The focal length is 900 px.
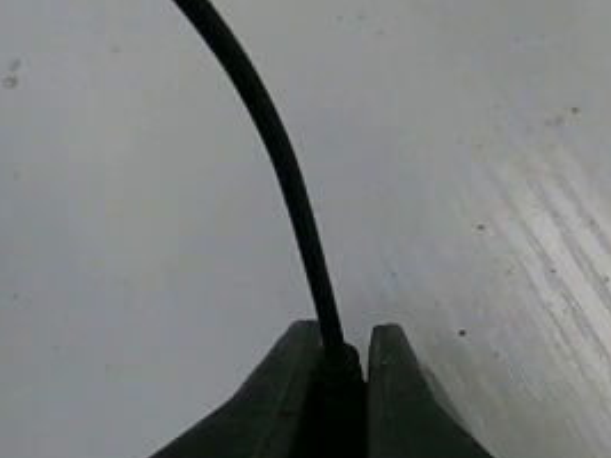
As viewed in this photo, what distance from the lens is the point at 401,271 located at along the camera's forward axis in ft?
0.515

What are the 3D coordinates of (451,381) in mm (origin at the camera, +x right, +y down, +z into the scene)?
(24, 25, 144)

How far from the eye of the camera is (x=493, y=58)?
16.7 centimetres

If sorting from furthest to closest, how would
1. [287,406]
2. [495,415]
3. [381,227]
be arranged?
[381,227] > [495,415] > [287,406]

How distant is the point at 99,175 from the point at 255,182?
0.134 feet

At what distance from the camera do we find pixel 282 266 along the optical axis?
6.66 inches

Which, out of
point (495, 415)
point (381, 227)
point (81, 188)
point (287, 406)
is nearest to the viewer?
point (287, 406)

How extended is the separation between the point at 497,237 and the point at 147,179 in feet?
0.262

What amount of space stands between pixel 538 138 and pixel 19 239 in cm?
11.7

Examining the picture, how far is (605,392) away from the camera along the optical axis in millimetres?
132

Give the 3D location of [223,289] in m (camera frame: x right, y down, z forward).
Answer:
(-0.015, 0.012, 0.173)

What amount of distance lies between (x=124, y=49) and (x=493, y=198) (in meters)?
0.104

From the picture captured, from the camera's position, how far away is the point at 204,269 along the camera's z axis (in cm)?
17.7

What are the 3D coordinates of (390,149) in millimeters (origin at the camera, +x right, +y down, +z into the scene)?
(16, -15, 169)

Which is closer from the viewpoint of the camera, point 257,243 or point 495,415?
point 495,415

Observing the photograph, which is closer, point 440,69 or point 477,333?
point 477,333

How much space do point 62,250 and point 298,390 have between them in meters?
0.102

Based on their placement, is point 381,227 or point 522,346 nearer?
point 522,346

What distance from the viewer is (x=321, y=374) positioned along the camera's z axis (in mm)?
119

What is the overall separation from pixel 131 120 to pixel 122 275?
39mm

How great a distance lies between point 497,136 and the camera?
6.28 inches

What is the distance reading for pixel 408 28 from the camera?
0.179 m

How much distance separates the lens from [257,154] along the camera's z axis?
183 millimetres
